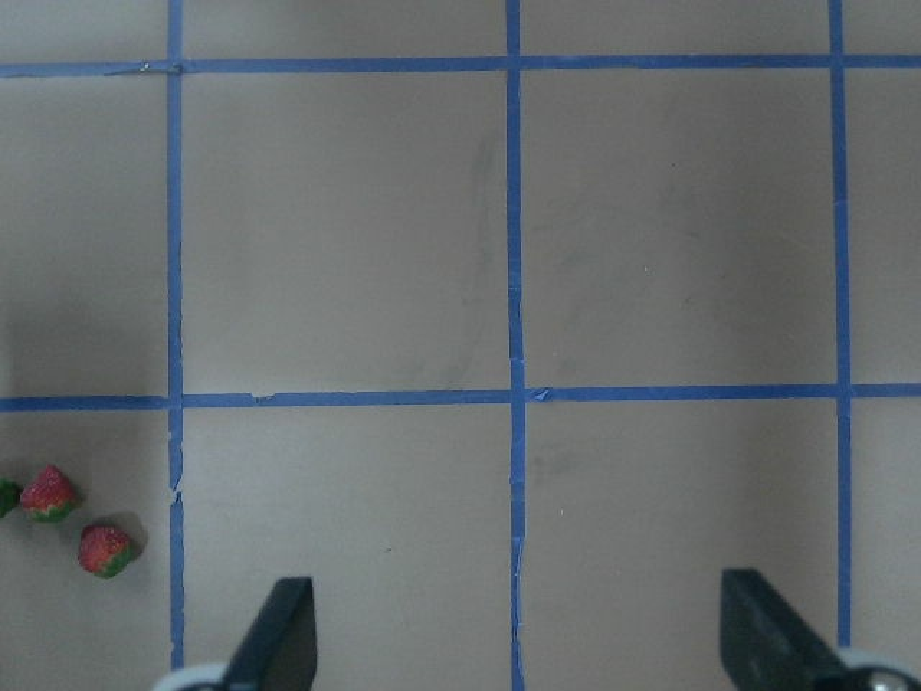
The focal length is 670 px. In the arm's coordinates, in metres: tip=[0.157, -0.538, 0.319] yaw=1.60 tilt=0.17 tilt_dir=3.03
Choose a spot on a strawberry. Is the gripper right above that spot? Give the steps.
Strawberry: pixel (49, 497)
Going straight down, the gripper lands at: (475, 457)
Gap right in the picture ~ -0.287 m
Gap up in the picture ~ -0.018 m
Picture right, in the arm's axes = (cos(yaw), sin(yaw)) = (cos(1.60), sin(1.60)) = (-0.029, 1.000)
Picture up, in the arm's axes = (-sin(yaw), cos(yaw)) = (-1.000, -0.029)
Move = gap right * picture right + gap up * picture up = -0.287 * (-0.029, 1.000) + (-0.018) * (-1.000, -0.029) = (0.026, -0.286) m
Target = tip + move = (0.157, -0.538) + (0.026, -0.286) = (0.183, -0.824) m
Length of the move = sqrt(0.026**2 + (-0.286)**2) = 0.287 m
Lined up (within 0.02 m)? 0.287 >= 0.02, so no
